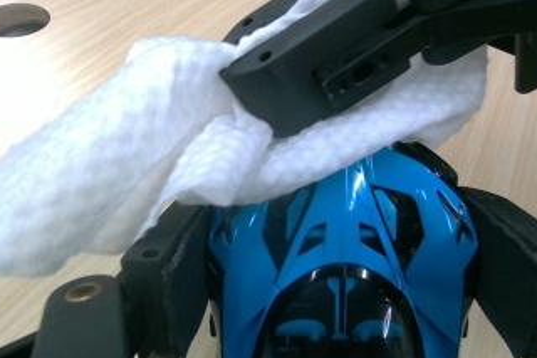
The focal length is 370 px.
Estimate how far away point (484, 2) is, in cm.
6.8
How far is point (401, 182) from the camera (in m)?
0.078
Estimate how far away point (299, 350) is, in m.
0.077
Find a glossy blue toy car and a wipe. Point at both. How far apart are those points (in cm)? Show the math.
Glossy blue toy car: at (339, 259), depth ≈ 7.5 cm
Wipe: at (156, 142), depth ≈ 7.4 cm
Gap in the image plane ≈ 4.4 cm
Depth gap = 7.5 − 7.4 = 0.1 cm
Distance = √(gap in the image plane² + depth gap²) = √(4.4² + 0.1²) = 4.4 cm
